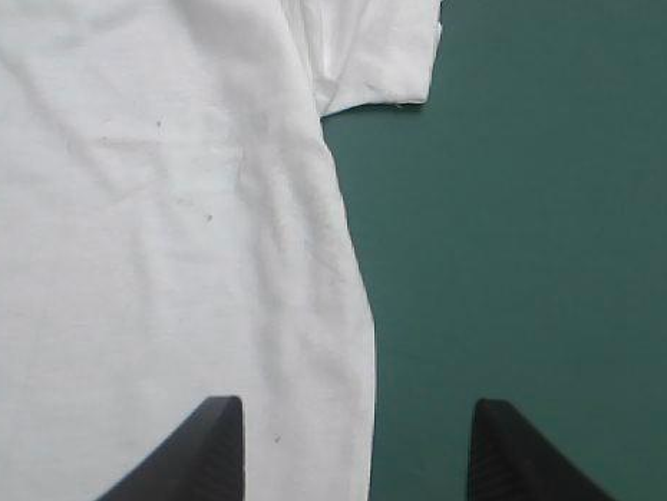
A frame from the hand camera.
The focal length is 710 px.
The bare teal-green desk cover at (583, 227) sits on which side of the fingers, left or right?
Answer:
It's right for the bare teal-green desk cover at (583, 227).
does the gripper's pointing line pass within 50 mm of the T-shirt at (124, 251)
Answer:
No.
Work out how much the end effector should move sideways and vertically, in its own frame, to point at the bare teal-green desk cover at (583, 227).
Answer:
The alignment correction needed for the bare teal-green desk cover at (583, 227) in the gripper frame is 4.5 in to the right and 1.4 in down.
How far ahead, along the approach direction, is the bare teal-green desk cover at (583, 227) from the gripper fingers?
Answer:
Roughly 9.3 in.
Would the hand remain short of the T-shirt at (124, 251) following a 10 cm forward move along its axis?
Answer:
Yes.
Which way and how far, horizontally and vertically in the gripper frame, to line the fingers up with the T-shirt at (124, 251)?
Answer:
To center the T-shirt at (124, 251) on the tool axis, the gripper moves 4.3 in to the left and 1.6 in down.
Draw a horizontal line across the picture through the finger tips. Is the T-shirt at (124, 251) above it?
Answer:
Yes.
